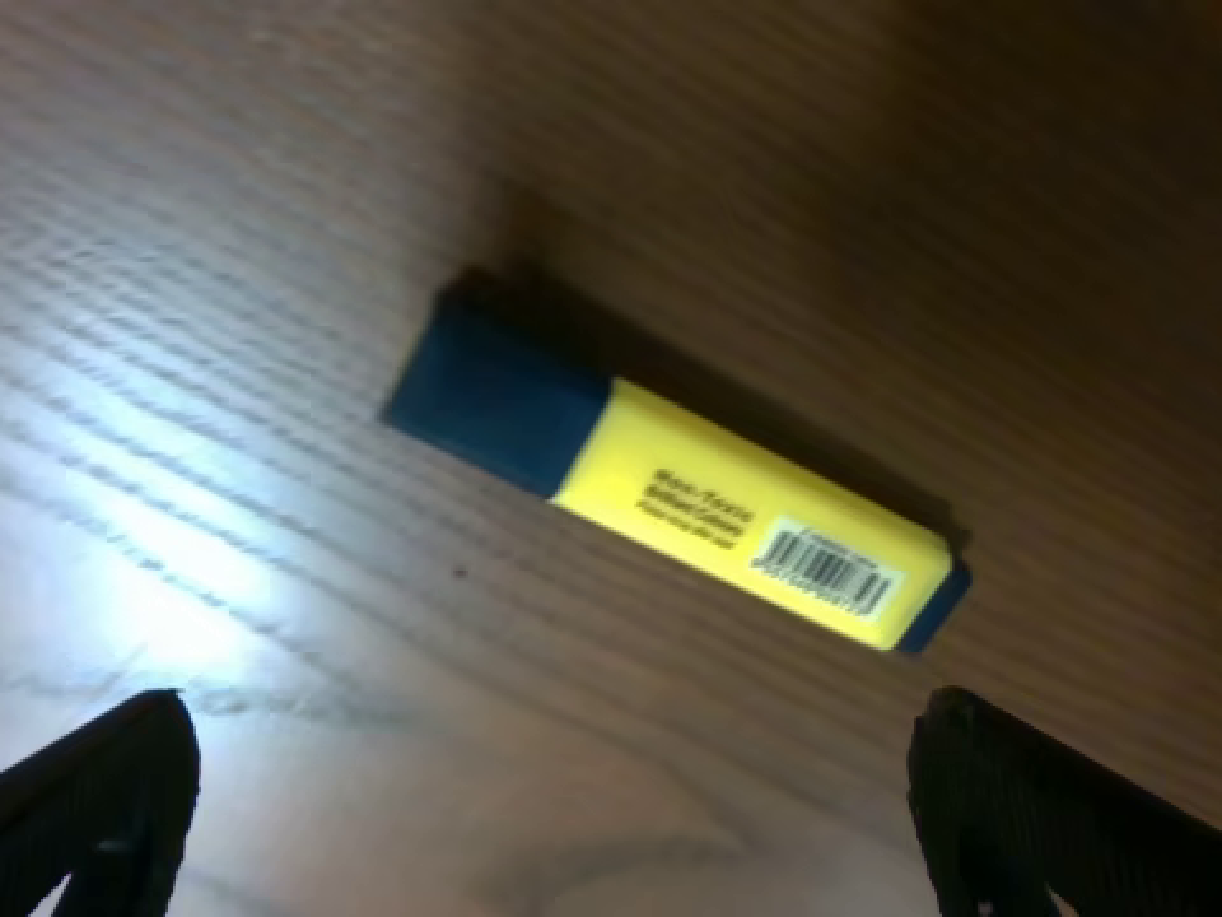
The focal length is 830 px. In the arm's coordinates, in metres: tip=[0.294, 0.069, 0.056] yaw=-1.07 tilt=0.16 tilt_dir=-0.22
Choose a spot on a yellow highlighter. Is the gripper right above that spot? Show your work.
Yellow highlighter: at (546, 421)
Going straight down, the gripper lands at: (510, 525)
Error right in the image ≈ 0.005 m
Error up in the image ≈ 0.026 m
Image right, in the arm's axes = (cos(yaw), sin(yaw)) = (cos(-1.07), sin(-1.07)) = (0.480, -0.877)
Image up, in the arm's axes = (-sin(yaw), cos(yaw)) = (0.877, 0.480)
Move = error right × image right + error up × image up = 0.005 × (0.480, -0.877) + 0.026 × (0.877, 0.480) = (0.025, 0.008) m
New position = tip + move = (0.294, 0.069) + (0.025, 0.008) = (0.319, 0.077) m
Length of the move = √(0.025² + 0.008²) = 0.026 m
Lined up (within 0.02 m)? 0.026 ≥ 0.02, so no
